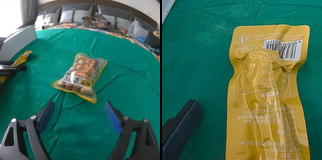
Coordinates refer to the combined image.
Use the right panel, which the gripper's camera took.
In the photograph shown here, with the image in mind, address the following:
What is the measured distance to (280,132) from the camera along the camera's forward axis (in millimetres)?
83

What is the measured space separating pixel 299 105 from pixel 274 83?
0.022m

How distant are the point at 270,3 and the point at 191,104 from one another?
14.0cm

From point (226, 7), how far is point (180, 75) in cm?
9.7

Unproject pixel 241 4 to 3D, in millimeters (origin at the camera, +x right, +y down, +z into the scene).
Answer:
(-3, -89, 174)

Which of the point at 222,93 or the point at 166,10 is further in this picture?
the point at 166,10

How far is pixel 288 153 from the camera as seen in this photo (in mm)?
78

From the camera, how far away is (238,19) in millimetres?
162

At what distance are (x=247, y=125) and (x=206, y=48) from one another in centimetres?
8.9

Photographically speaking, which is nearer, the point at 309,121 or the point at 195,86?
the point at 309,121

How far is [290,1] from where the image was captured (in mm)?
167

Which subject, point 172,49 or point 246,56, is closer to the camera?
point 246,56

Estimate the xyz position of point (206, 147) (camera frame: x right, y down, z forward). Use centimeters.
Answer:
(-2.7, 4.9, 10.7)

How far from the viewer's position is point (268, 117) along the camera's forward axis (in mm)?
89

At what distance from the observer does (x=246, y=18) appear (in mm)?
161

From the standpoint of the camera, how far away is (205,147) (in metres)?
0.107

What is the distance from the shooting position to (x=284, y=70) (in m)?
0.108
